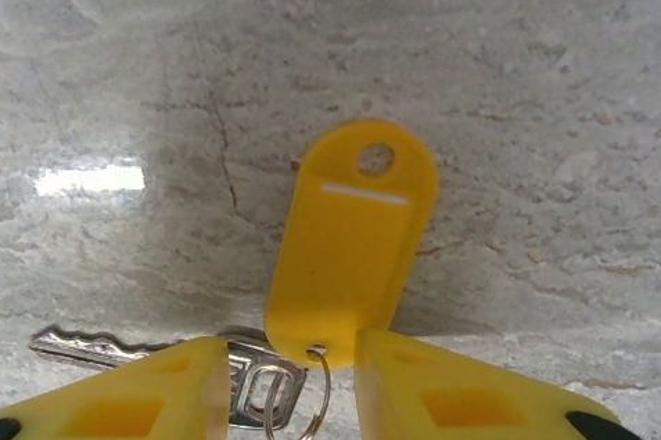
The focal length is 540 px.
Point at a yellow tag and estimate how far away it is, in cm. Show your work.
Location: (354, 237)
Endpoints: (286, 228), (413, 260)
Size in the image = sqrt((413 - 286)**2 + (260 - 228)**2) = 131 px
Physical size ~ 2.2 cm
Distance from the camera = focal length * physical size / size in the image = 540 * 2.2 / 131 = 9.1 cm
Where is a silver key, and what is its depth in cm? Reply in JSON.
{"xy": [83, 345], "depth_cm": 10.5}
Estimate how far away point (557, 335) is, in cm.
9.9
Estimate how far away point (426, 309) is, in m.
0.098
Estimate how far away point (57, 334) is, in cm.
10.4
